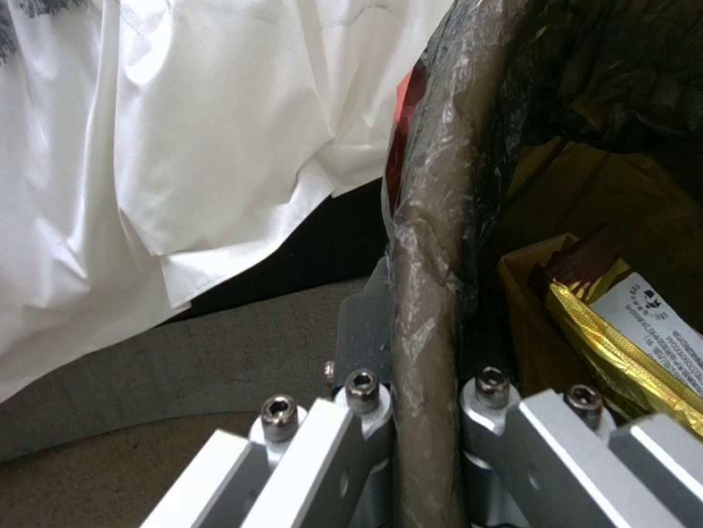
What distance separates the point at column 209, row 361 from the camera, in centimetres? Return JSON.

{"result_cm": 52.7}

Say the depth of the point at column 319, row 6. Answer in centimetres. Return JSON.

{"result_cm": 26.4}

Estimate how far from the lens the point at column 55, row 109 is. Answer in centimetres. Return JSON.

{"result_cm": 29.4}

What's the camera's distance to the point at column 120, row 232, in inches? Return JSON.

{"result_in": 12.5}

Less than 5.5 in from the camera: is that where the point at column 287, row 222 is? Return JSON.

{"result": false}

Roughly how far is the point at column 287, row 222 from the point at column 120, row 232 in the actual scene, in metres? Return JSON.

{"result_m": 0.123}

